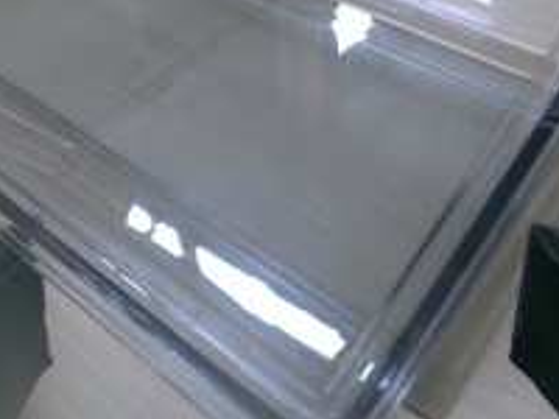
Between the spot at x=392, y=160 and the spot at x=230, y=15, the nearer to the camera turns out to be the spot at x=392, y=160.
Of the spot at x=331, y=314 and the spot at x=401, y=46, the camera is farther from the spot at x=401, y=46.
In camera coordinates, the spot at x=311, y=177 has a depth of 19.4 cm.
